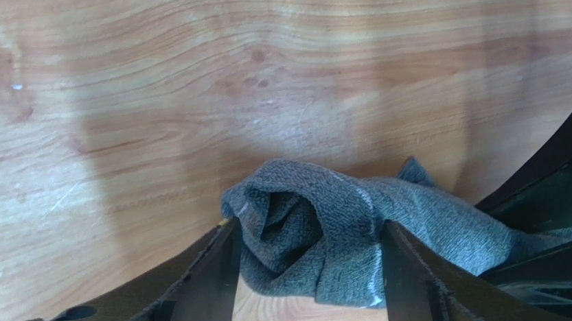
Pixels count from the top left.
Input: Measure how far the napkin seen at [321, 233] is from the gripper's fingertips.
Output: 1.0 centimeters
